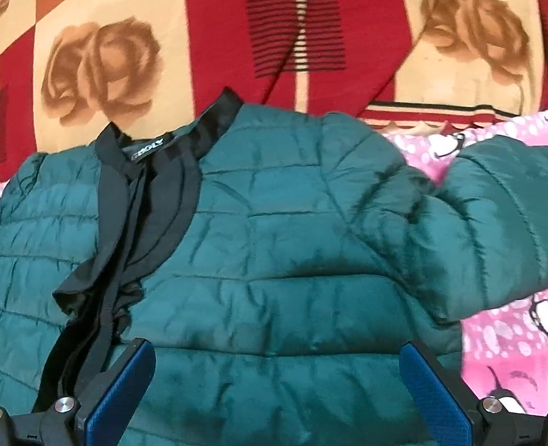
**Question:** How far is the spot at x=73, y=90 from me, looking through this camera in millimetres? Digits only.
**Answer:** 295

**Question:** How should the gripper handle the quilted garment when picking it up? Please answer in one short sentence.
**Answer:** It should pinch a loose fold of the fabric gently and lift slowly to avoid snagging the material.

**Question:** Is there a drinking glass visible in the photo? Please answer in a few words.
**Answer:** No, there is not.

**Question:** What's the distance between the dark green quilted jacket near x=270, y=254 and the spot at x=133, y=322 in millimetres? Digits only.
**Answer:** 95

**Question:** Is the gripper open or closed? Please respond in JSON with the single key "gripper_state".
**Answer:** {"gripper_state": "open"}

